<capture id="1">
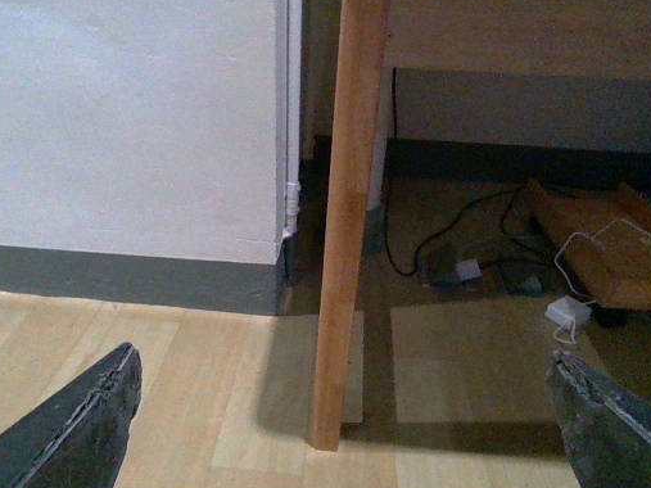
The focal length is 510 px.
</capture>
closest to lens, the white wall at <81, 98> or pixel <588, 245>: the white wall at <81, 98>
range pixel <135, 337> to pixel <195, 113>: 0.40 meters
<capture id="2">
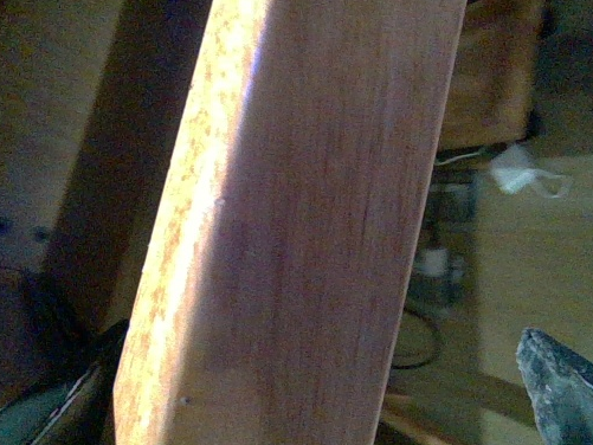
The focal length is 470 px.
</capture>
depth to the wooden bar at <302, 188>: 0.07 meters
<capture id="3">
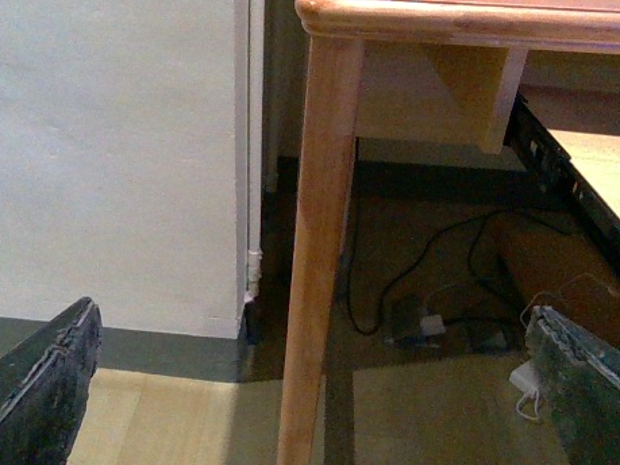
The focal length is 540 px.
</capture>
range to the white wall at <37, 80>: 0.67 meters
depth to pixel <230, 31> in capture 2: 0.07 meters
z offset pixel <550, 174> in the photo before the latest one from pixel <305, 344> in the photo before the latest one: 0.63 meters
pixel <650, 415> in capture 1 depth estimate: 0.08 meters
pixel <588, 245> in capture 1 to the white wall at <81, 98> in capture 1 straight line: 0.92 meters
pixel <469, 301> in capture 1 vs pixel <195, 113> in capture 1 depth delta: 0.28 meters
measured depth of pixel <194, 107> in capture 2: 0.07 meters
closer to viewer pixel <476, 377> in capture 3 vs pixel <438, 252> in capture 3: pixel <476, 377> in capture 3
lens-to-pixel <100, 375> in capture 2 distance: 0.08 meters
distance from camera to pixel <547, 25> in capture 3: 0.34 meters
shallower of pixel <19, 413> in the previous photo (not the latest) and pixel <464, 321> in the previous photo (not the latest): pixel <19, 413> in the previous photo (not the latest)
